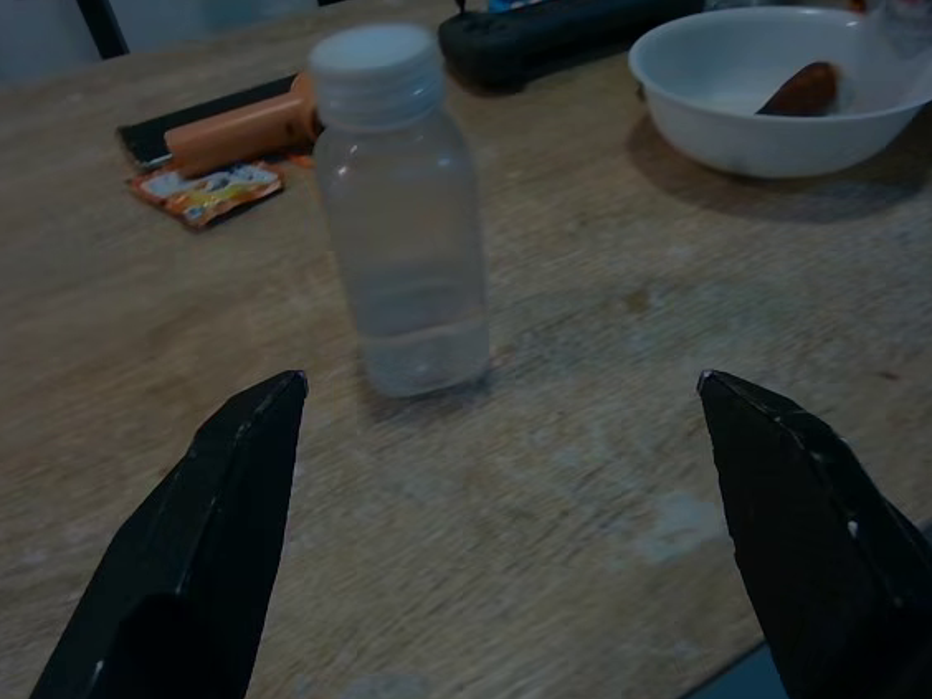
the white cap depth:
180 mm.
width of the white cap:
36 mm.
